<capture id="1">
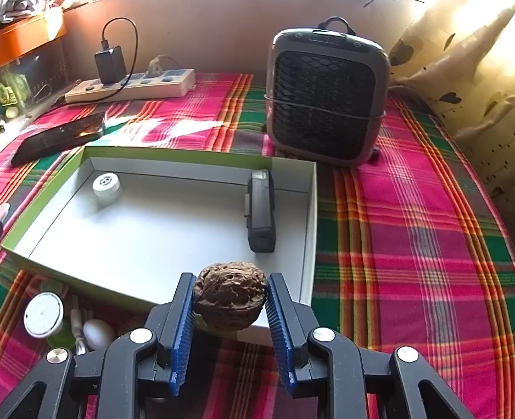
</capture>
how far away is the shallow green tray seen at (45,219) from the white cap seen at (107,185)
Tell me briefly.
Roughly 0.072 m.
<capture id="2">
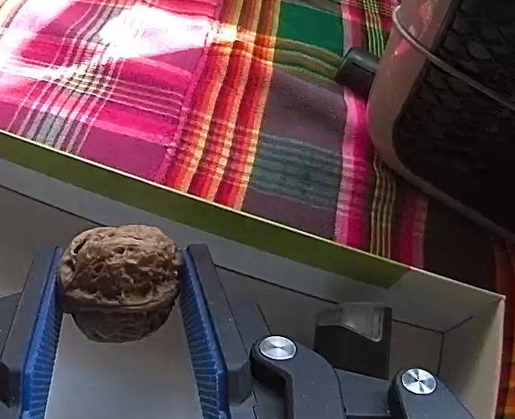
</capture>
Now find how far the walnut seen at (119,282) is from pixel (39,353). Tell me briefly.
~0.027 m
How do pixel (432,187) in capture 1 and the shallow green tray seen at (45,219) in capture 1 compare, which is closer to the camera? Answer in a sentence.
The shallow green tray seen at (45,219) in capture 1 is nearer the lens.
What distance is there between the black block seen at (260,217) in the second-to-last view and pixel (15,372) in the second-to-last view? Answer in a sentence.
My estimate is 0.226 m.
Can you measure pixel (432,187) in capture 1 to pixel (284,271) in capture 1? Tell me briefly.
Around 0.206 m.
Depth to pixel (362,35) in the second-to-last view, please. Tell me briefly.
0.421 m, roughly.
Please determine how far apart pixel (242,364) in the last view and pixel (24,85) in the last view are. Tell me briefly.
Roughly 0.158 m in a straight line.
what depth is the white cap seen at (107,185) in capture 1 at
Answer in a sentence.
It's 0.235 m away.
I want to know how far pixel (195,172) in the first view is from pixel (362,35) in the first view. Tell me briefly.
Around 0.414 m, point to point.
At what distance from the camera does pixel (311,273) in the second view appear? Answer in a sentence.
Its depth is about 0.147 m.
